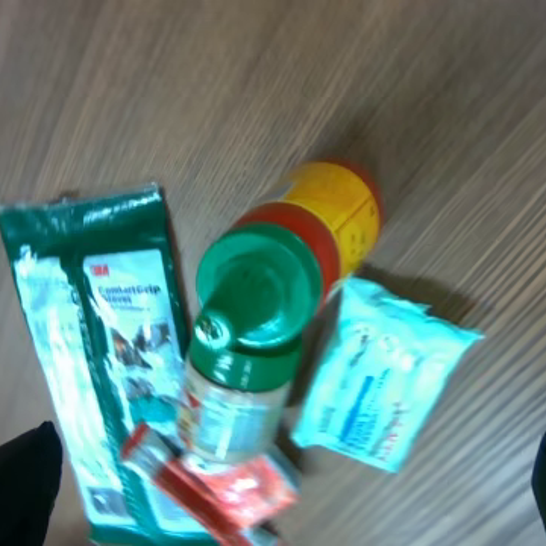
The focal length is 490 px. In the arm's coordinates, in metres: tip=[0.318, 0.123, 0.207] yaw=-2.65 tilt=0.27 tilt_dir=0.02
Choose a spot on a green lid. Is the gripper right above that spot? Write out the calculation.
Green lid: at (260, 278)
Where the gripper would land: (386, 226)
Error right in the image ≈ -0.035 m
Error up in the image ≈ 0.006 m (as if seen from straight overhead; perspective puts the point's pixel below the landing spot)
Image right, in the arm's axes = (cos(yaw), sin(yaw)) = (cos(-2.65), sin(-2.65)) = (-0.882, -0.472)
Image up, in the arm's axes = (-sin(yaw), cos(yaw)) = (0.472, -0.882)
Move = error right × image right + error up × image up = -0.035 × (-0.882, -0.472) + 0.006 × (0.472, -0.882) = (0.034, 0.011) m
New position = tip + move = (0.318, 0.123) + (0.034, 0.011) = (0.352, 0.134) m
Length of the move = √(0.034² + 0.011²) = 0.036 m
Lined up (within 0.02 m)? 0.036 ≥ 0.02, so no
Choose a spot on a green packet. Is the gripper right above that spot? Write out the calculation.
Green packet: at (87, 247)
Where the gripper would land: (386, 226)
Error right in the image ≈ -0.206 m
Error up in the image ≈ -0.026 m
Image right, in the arm's axes = (cos(yaw), sin(yaw)) = (cos(-2.65), sin(-2.65)) = (-0.882, -0.472)
Image up, in the arm's axes = (-sin(yaw), cos(yaw)) = (0.472, -0.882)
Move = error right × image right + error up × image up = -0.206 × (-0.882, -0.472) + (-0.026) × (0.472, -0.882) = (0.169, 0.120) m
New position = tip + move = (0.318, 0.123) + (0.169, 0.120) = (0.487, 0.243) m
Length of the move = √(0.169² + 0.120²) = 0.207 m
Lined up (within 0.02 m)? 0.207 ≥ 0.02, so no
